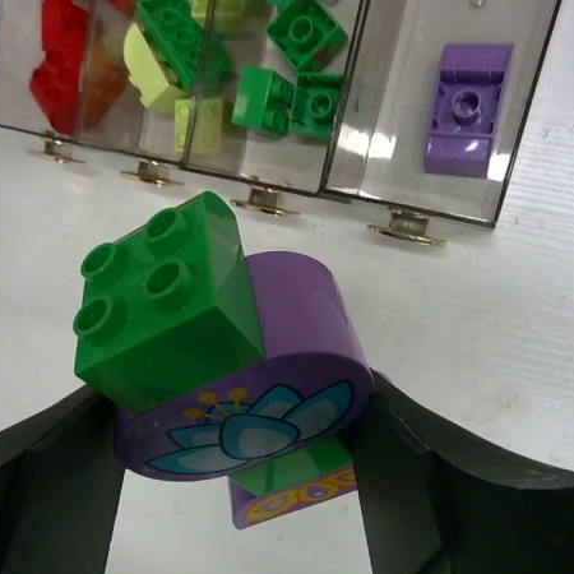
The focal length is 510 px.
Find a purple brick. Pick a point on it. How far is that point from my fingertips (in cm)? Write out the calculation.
Where the fingertips would meet: at (241, 375), depth ≈ 14.9 cm
Purple brick: at (473, 70), depth ≈ 23.8 cm
Forward = object depth - fingertip depth = 23.8 - 14.9 = 8.9 cm
Right of the fingertips ≈ 10.8 cm
Down from the fingertips ≈ -13.3 cm
Total distance = sqrt(forward^2 + right^2 + down^2) = sqrt(8.9^2 + 10.8^2 + (-13.3)^2) = 19.3 cm
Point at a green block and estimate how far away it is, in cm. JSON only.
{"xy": [167, 322], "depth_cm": 9.1}
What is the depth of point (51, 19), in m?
0.331
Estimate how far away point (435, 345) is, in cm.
28.4
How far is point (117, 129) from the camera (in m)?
0.341
